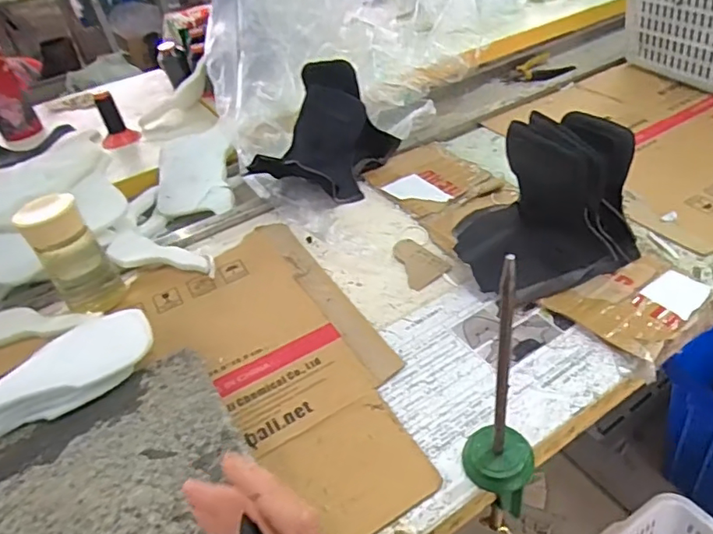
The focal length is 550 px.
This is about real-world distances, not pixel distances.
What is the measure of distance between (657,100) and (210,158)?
2.683 ft

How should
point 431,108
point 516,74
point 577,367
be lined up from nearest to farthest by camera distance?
point 577,367 < point 431,108 < point 516,74

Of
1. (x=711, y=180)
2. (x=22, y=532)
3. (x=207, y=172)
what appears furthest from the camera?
(x=207, y=172)

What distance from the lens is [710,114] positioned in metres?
0.93

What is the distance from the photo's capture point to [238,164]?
0.96 m

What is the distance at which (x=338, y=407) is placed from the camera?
22.01 inches

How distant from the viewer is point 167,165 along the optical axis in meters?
0.96

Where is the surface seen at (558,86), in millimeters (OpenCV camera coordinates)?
(405, -363, 1074)

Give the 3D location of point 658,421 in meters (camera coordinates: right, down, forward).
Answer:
(0.751, 0.385, 1.314)

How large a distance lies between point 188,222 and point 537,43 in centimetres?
93.3

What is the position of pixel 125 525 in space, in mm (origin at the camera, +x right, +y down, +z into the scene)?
(-189, 214, 473)

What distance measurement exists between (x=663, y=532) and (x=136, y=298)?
3.187 feet

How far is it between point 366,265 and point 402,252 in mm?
51

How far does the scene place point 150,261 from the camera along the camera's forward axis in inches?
30.57

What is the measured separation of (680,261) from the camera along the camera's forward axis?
2.143 feet

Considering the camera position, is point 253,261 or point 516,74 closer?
point 253,261

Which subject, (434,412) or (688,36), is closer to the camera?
(434,412)

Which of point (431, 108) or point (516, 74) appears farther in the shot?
point (516, 74)

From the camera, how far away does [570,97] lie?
3.379 ft

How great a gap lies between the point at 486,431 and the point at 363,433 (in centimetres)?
12.0

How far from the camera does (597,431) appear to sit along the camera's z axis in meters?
1.25

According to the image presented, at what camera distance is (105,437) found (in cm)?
54.6

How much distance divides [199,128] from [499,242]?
0.78 metres
